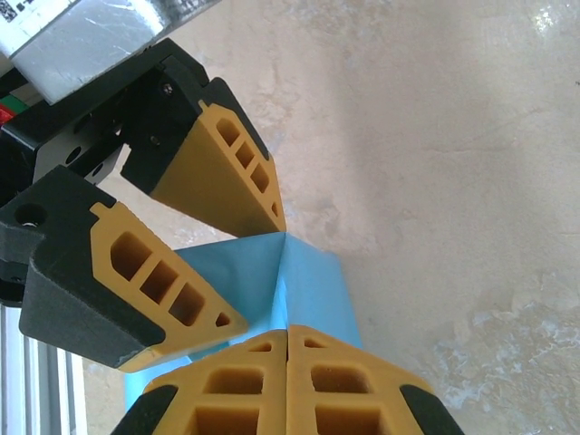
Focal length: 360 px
[request] The spot at 492,247 and the spot at 314,422: which is further from the camera?
A: the spot at 314,422 B: the spot at 492,247
[reply] B: the spot at 492,247
[request] How far does the camera sit from the spot at 550,196?
A: 23.6cm B: 50.9cm
[reply] A: 23.6cm
[request] I need to know: is the spot at 131,297 nearer the camera than the spot at 333,121 is?
A: Yes B: No
[reply] A: Yes
[request] From the camera, how far is the spot at 421,92?
A: 55.6cm B: 6.6cm C: 13.5cm D: 27.4cm
[reply] D: 27.4cm
[request] Given 19cm, is the spot at 168,274 nearer the camera than that?
A: Yes B: No
[reply] A: Yes
